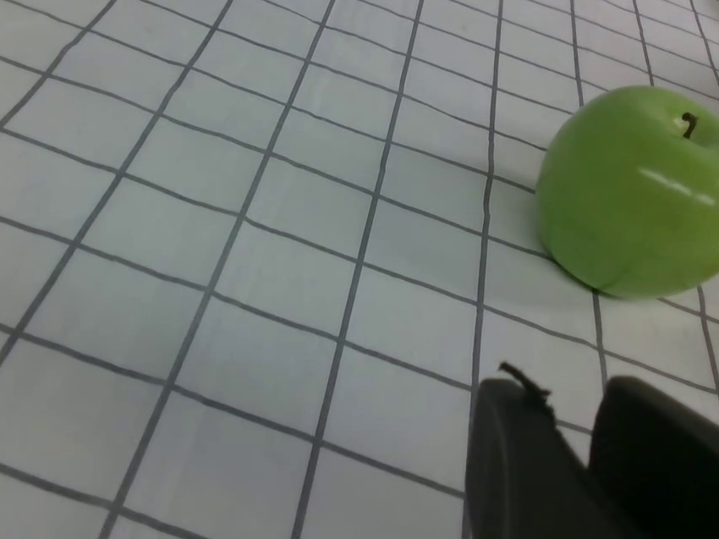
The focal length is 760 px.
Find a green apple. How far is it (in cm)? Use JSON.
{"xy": [648, 192], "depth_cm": 27.2}
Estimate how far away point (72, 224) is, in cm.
26.6
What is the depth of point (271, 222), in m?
0.291
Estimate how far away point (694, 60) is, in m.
0.490
